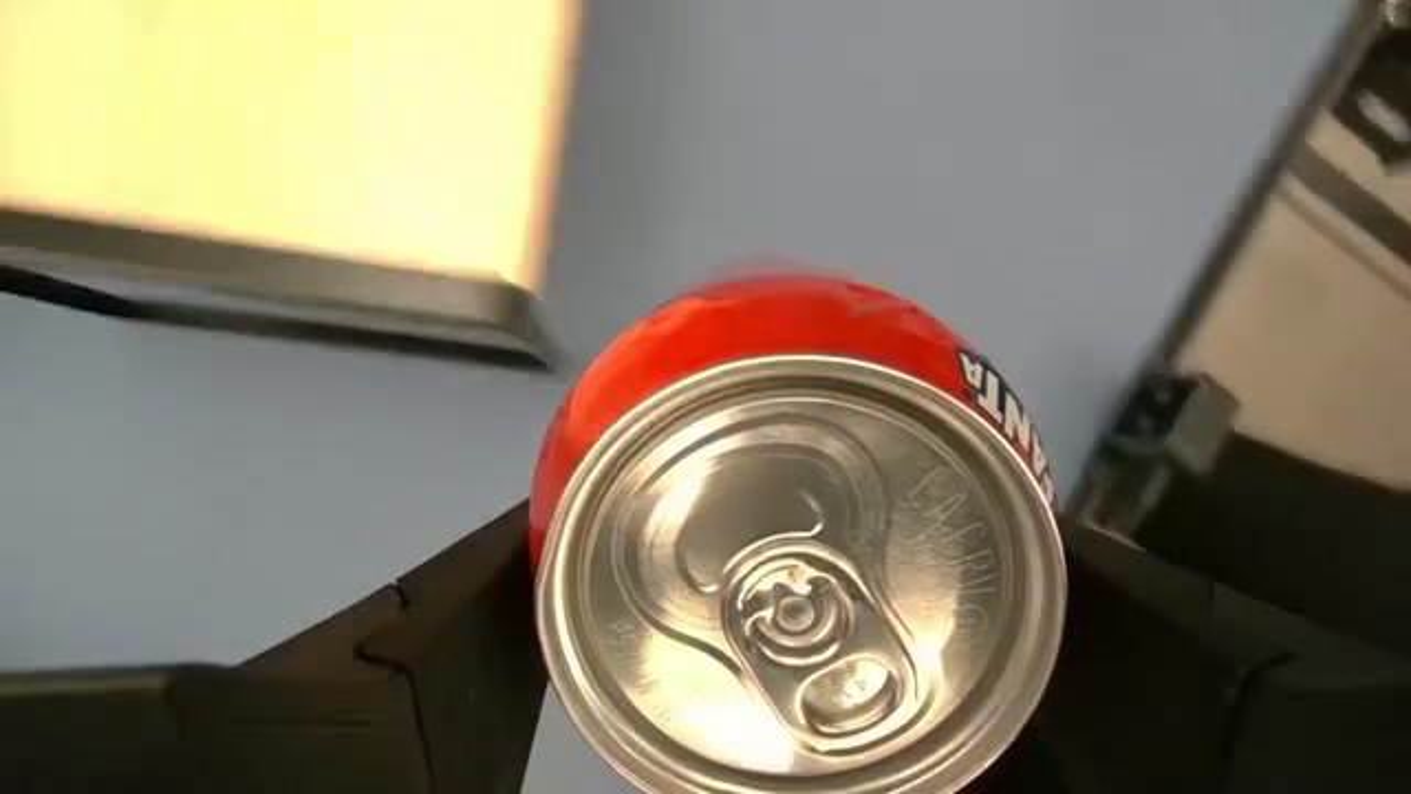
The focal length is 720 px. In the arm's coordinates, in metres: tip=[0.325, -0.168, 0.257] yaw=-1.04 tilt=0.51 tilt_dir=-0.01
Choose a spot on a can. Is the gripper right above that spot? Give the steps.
Can: at (796, 532)
Going straight down, the gripper lands at: (779, 529)
Offset right in the picture ≈ -0.008 m, after correcting for the viewing angle (in raw pixels, the point is right of the landing spot)
Offset up in the picture ≈ 0.001 m
Picture right, in the arm's axes = (cos(yaw), sin(yaw)) = (cos(-1.04), sin(-1.04)) = (0.506, -0.862)
Picture up, in the arm's axes = (-sin(yaw), cos(yaw)) = (0.862, 0.506)
Move = offset right × picture right + offset up × picture up = -0.008 × (0.506, -0.862) + 0.001 × (0.862, 0.506) = (-0.003, 0.007) m
New position = tip + move = (0.325, -0.168) + (-0.003, 0.007) = (0.322, -0.161) m
Length of the move = √((-0.003)² + 0.007²) = 0.008 m
Lined up (within 0.02 m)? 0.008 < 0.02, so yes
